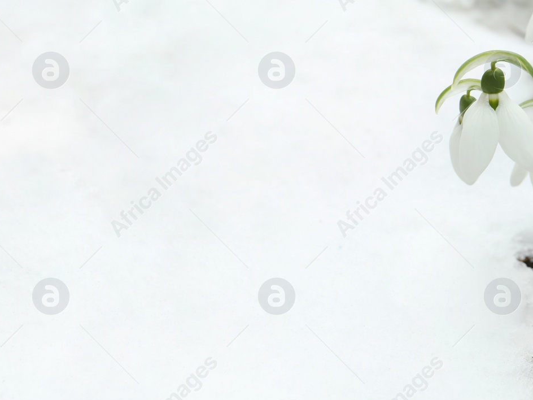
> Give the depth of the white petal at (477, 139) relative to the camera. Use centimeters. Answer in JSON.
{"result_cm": 22.1}
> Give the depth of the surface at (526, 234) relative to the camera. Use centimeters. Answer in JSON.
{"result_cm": 32.8}
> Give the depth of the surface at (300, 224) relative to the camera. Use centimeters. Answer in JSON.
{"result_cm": 32.7}
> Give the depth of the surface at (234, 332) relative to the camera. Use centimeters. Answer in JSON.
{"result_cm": 28.9}
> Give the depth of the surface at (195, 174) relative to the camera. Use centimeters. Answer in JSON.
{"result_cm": 34.1}
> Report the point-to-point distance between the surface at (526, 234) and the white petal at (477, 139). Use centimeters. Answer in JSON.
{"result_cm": 11.5}
